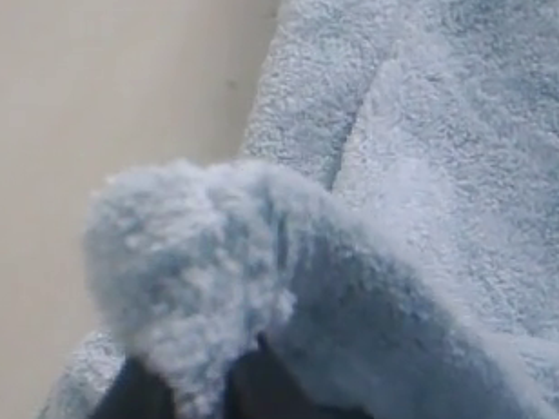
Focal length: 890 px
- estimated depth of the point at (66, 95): 36.6 centimeters
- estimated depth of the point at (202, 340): 11.5 centimeters
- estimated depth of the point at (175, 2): 38.7 centimeters
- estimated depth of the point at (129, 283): 12.2 centimeters
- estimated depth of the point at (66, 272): 33.2 centimeters
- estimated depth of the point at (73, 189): 34.7 centimeters
